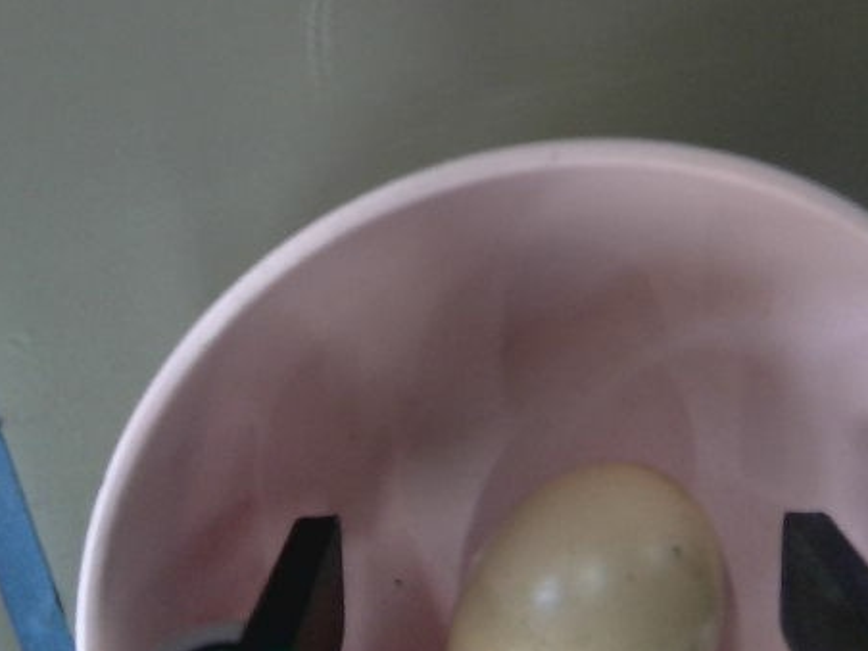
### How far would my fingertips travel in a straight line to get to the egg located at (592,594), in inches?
0.7 in

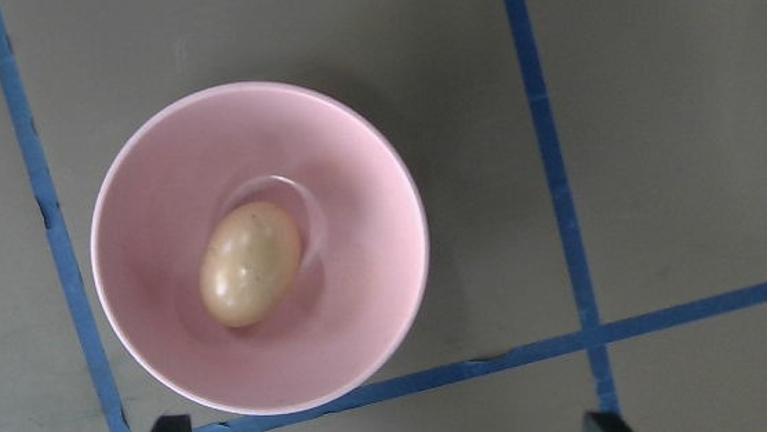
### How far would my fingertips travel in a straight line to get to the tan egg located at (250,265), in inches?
5.1 in

